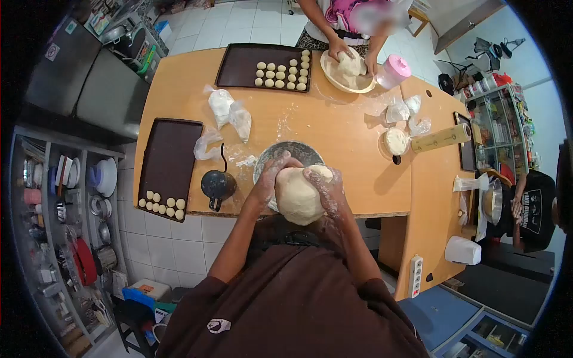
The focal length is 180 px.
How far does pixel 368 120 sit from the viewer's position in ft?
2.21

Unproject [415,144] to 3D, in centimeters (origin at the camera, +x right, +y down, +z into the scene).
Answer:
(55.2, -18.4, 66.5)

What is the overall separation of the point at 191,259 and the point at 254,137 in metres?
1.22

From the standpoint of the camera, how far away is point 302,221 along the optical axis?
0.41 m

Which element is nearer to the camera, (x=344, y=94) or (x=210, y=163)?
(x=210, y=163)

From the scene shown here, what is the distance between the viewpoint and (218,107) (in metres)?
0.58

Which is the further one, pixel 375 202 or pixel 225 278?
pixel 375 202

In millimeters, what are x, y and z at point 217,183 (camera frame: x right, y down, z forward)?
(-209, -6, 495)

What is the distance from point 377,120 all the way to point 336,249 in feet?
1.85

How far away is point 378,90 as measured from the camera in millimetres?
678

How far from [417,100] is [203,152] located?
949mm

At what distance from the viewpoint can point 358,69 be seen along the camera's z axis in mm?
535

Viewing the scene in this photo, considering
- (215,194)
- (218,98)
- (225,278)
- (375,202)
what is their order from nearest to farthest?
(225,278) → (215,194) → (218,98) → (375,202)

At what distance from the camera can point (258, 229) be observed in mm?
465

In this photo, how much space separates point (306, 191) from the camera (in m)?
0.37

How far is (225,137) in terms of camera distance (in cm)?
60.8

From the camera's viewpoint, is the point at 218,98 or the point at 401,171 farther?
the point at 401,171

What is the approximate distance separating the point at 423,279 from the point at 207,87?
1.35 meters

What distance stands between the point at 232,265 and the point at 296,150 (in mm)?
412

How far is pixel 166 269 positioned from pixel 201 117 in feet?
4.70

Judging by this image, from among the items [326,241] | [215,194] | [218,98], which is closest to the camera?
[326,241]

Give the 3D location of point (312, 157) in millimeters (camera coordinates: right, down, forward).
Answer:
(71, -92, 588)

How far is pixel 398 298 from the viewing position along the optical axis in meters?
0.67
